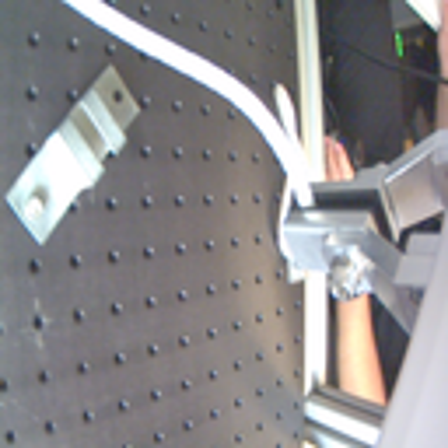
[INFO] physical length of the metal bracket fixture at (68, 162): 8.5 cm
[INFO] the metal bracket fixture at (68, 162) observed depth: 18.5 cm
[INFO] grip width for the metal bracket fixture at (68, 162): 3.1 cm
